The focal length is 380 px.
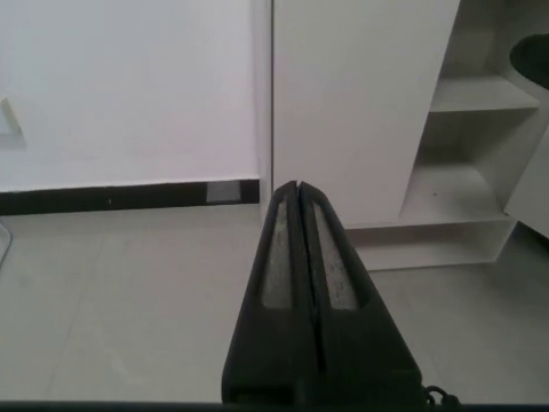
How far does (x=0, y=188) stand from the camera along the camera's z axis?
0.934 m

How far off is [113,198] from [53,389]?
18.89 inches

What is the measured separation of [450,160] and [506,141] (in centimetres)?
14.8

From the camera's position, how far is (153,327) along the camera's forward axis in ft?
2.423

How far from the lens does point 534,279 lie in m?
0.853

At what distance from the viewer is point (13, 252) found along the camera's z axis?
0.885 meters

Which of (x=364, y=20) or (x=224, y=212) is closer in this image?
(x=364, y=20)

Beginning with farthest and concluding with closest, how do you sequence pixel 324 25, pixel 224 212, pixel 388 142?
pixel 224 212, pixel 388 142, pixel 324 25

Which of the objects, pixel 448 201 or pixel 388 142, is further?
pixel 448 201

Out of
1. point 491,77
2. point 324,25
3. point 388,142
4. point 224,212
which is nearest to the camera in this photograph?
point 324,25

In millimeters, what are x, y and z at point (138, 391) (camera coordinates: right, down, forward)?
(-237, 325, 641)

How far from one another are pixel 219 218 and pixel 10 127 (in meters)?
0.520

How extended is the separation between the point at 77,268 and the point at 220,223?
35.0cm

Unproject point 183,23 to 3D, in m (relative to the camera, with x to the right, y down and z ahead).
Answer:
(-0.186, -0.372, 0.762)

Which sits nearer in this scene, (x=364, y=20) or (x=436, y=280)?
(x=364, y=20)

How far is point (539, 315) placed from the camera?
0.782 metres

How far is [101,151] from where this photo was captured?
90.7 centimetres

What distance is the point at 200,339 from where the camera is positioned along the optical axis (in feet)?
2.363

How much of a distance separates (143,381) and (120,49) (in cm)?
65.9

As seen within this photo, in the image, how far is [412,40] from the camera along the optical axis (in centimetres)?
54.1

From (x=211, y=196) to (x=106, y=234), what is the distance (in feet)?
0.917

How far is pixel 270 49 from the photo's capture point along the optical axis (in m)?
0.525

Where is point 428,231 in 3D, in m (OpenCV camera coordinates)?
(0.372, 0.063, 0.914)
